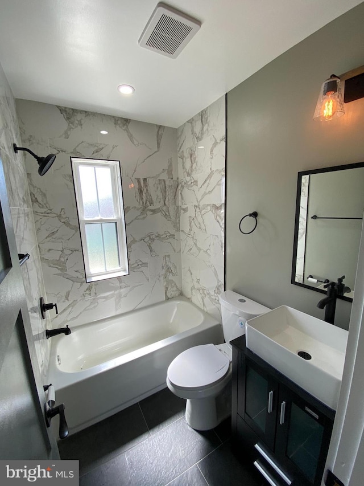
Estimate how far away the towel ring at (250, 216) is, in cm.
163.3
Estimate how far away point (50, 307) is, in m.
1.448
